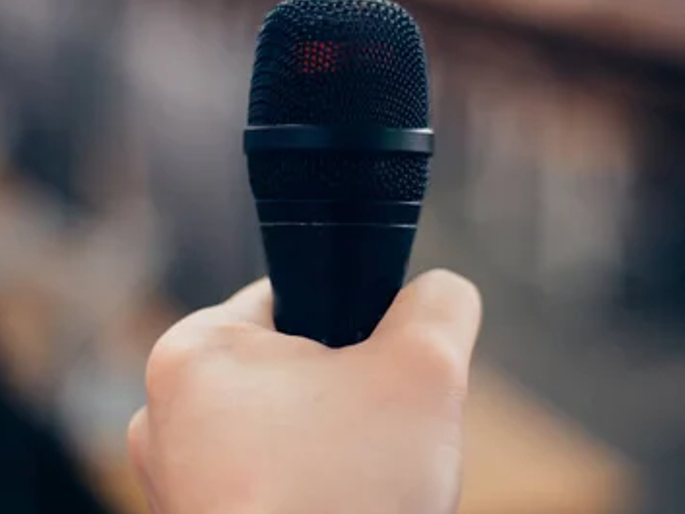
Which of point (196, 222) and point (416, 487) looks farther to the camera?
point (196, 222)

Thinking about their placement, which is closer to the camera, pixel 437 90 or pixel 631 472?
pixel 631 472

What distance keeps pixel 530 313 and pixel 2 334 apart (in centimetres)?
197

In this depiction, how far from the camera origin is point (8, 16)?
2604 mm

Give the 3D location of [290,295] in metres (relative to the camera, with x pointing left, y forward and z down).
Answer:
(0.02, 0.40, 0.01)

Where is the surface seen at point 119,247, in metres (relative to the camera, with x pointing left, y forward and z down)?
(0.39, 1.98, -0.02)

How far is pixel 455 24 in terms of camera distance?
2.42 meters

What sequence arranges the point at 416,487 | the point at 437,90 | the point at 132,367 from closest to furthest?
the point at 416,487 < the point at 132,367 < the point at 437,90

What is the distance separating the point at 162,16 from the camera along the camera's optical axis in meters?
2.87

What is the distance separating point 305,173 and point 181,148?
2026 mm

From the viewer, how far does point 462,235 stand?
11.2 ft

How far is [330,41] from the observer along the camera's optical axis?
397 millimetres

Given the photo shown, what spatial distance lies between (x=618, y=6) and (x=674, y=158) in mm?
814

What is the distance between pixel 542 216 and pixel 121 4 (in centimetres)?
139

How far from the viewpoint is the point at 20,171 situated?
2387 mm

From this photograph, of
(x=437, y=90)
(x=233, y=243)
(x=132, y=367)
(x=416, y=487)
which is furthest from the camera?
(x=437, y=90)

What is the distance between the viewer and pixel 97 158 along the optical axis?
2.37 m

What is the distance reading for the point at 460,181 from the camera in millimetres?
3569

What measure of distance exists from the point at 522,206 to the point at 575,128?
19.2 inches

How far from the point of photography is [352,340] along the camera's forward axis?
15.5 inches

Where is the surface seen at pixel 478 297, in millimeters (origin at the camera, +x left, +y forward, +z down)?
(-48, 402, 14)

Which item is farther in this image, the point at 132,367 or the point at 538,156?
the point at 538,156

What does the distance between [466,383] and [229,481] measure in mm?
83
